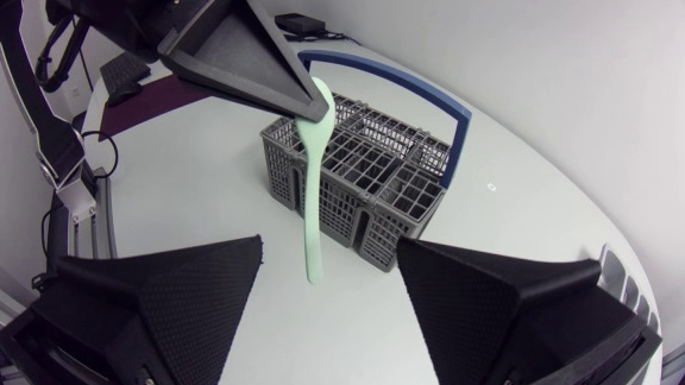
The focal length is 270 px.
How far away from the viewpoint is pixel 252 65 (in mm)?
115

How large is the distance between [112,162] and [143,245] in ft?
0.819

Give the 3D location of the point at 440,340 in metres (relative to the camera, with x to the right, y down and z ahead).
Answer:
(0.032, 0.049, 0.075)

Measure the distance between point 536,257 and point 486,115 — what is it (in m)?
0.445

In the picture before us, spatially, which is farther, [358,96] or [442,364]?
[358,96]

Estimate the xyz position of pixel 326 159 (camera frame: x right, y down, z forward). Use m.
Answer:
(-0.018, -0.037, 0.302)

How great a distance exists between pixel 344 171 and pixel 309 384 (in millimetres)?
244

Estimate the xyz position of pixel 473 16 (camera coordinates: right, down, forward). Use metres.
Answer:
(0.356, -0.458, 0.542)

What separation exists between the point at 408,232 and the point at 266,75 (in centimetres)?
20.0

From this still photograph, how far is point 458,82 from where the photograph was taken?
27.51 inches

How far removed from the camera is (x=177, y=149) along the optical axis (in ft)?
1.494

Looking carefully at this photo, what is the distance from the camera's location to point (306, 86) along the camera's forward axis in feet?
0.407

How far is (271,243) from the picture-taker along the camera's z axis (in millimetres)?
354

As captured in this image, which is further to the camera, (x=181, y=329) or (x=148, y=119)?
(x=148, y=119)

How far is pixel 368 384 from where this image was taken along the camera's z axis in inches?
9.58

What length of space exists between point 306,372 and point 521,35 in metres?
0.782

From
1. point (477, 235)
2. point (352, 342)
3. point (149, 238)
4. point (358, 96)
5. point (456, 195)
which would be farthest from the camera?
point (358, 96)

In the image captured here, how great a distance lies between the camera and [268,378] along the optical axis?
23.7 centimetres

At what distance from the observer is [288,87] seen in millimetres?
123

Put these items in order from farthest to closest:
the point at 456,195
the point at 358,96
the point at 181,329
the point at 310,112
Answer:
the point at 358,96, the point at 456,195, the point at 310,112, the point at 181,329

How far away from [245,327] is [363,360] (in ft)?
0.457

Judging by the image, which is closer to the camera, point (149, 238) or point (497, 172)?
point (149, 238)

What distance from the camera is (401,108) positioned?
0.619 metres
